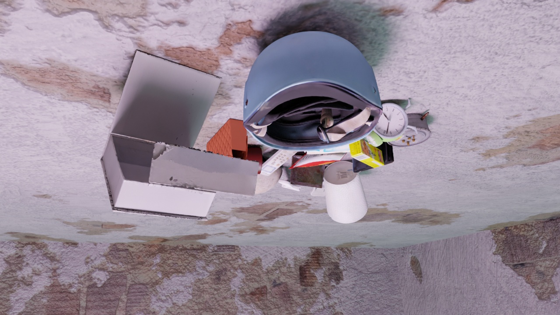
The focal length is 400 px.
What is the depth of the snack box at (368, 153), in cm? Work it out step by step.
Endpoints: (349, 145), (384, 162)
True size ≈ 9.2 cm
Size in the image = √((384 - 349)² + (162 - 145)²) = 39 px
Distance from the camera = focal length · true size / size in the image = 400 · 9.2 / 39 = 94.4 cm
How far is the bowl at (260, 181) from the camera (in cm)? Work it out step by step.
Endpoints: (228, 192), (281, 169)
True size ≈ 17.8 cm
Size in the image = √((281 - 228)² + (192 - 169)²) = 58 px
Distance from the camera = focal length · true size / size in the image = 400 · 17.8 / 58 = 122.8 cm
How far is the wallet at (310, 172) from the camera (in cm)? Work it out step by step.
Endpoints: (300, 152), (300, 185)
True size ≈ 9.8 cm
Size in the image = 185 - 152 = 33 px
Distance from the camera = focal length · true size / size in the image = 400 · 9.8 / 33 = 118.8 cm
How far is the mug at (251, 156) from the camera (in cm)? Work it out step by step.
Endpoints: (232, 150), (261, 169)
True size ≈ 9.5 cm
Size in the image = √((261 - 232)² + (169 - 150)²) = 35 px
Distance from the camera = focal length · true size / size in the image = 400 · 9.5 / 35 = 108.6 cm
